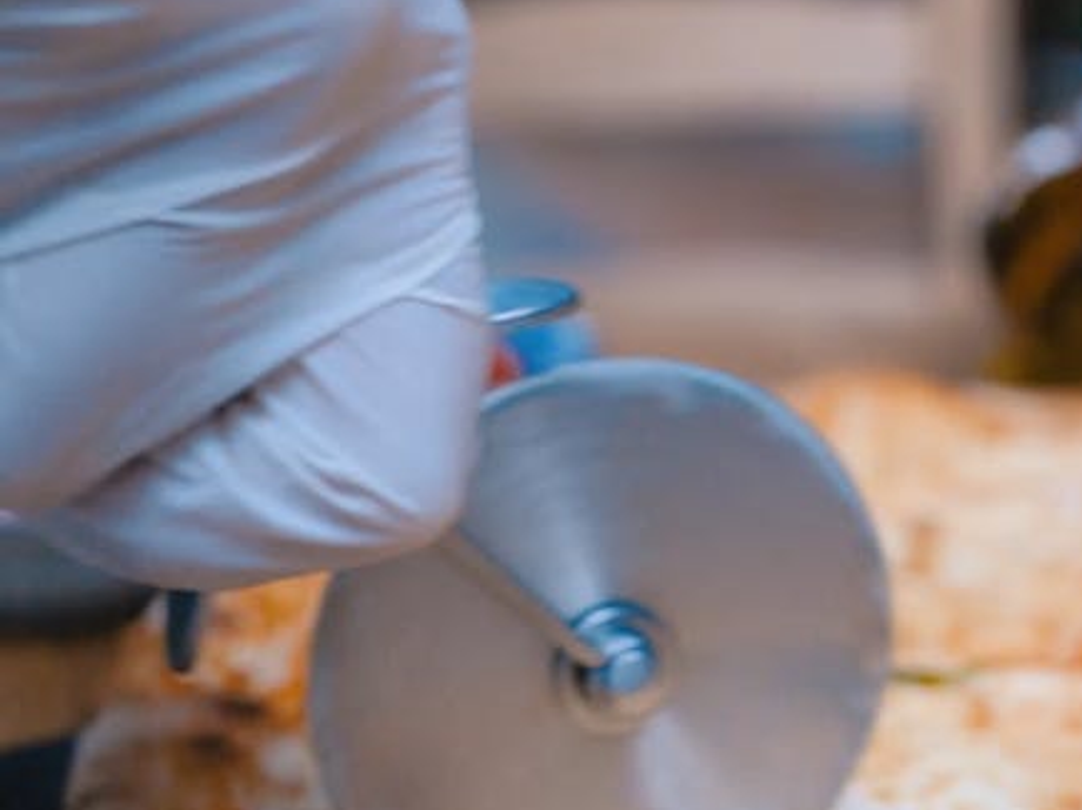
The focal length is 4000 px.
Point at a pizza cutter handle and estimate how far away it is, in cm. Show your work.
Pixel: (471, 556)
Opposite edges: (186, 671), (580, 296)
Size in the image = √((580 − 186)² + (671 − 296)²) = 544 px
Physical size ≈ 8.7 cm
Distance from the camera = focal length × physical size / size in the image = 4000 × 8.7 / 544 = 64.0 cm
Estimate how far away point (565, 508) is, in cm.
65.2
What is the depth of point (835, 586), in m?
0.672
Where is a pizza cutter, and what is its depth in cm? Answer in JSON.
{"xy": [605, 646], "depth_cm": 65.5}
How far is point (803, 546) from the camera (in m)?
0.668
